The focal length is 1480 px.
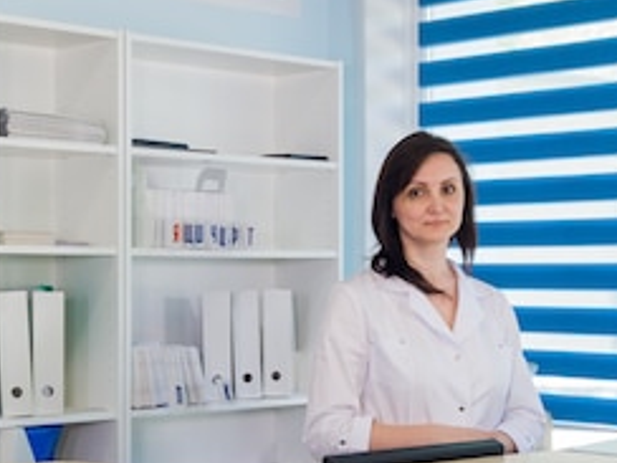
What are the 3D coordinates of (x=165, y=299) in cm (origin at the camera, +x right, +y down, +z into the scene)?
(-48, 23, 498)

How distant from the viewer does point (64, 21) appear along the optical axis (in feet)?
15.5

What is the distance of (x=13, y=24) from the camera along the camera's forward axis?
13.8 feet

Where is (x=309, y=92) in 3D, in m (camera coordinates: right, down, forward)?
(0.00, -0.49, 5.29)

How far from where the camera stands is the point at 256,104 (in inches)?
210

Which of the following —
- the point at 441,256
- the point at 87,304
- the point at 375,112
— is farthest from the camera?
the point at 375,112

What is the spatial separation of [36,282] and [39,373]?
1.33 ft

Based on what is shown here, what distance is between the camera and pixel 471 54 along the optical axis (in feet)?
17.9

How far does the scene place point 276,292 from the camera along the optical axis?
503 cm

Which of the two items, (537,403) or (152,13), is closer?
(537,403)

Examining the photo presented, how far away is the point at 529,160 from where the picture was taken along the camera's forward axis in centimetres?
519

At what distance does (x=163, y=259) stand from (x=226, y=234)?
0.26 m

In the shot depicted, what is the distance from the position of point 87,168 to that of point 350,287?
144cm

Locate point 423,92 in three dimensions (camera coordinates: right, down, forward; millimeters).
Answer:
(434, -525, 5627)

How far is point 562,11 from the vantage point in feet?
16.8

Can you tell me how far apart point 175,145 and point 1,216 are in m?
0.59

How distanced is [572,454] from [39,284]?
2.29m

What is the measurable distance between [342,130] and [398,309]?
2044 mm

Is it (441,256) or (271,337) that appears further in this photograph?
(271,337)

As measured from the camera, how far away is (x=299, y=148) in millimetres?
5299

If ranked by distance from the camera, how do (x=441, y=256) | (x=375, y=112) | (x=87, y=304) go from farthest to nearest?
(x=375, y=112) > (x=87, y=304) > (x=441, y=256)

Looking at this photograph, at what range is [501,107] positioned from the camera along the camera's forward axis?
528 cm
